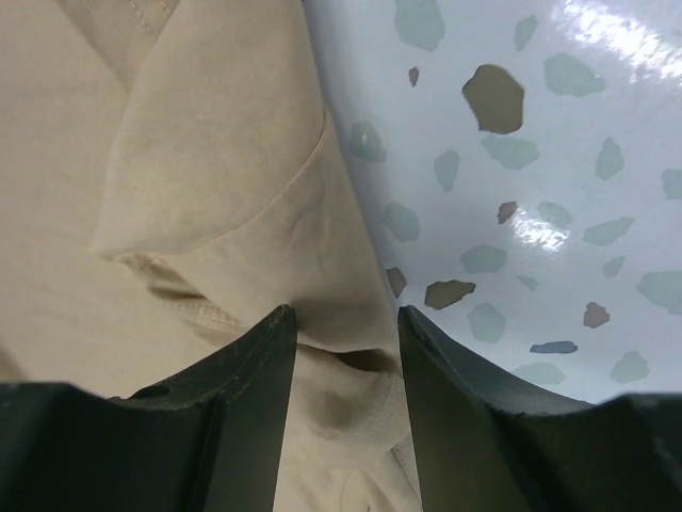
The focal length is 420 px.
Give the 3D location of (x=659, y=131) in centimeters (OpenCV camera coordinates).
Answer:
(8.7, -3.7, 11.6)

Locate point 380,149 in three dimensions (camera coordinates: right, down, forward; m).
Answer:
(0.010, -0.037, 0.139)

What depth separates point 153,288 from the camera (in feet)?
0.585

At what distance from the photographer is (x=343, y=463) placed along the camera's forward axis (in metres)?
0.202

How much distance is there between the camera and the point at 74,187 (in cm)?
18.0

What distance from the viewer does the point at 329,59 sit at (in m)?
0.129

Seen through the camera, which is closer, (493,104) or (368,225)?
(493,104)

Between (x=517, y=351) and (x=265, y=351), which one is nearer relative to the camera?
(x=265, y=351)

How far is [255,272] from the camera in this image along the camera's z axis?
14.4 cm

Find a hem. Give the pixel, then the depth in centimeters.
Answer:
(375, 410), 17.5 centimeters

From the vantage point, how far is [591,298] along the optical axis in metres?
0.145

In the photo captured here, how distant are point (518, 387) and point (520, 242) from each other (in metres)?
0.078

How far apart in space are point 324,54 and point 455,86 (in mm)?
41

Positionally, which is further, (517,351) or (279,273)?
(517,351)

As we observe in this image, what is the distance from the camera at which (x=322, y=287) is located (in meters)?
0.148

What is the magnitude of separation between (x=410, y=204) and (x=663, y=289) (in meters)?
0.088

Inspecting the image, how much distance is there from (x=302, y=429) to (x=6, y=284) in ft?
0.598

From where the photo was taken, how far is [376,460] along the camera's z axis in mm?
203
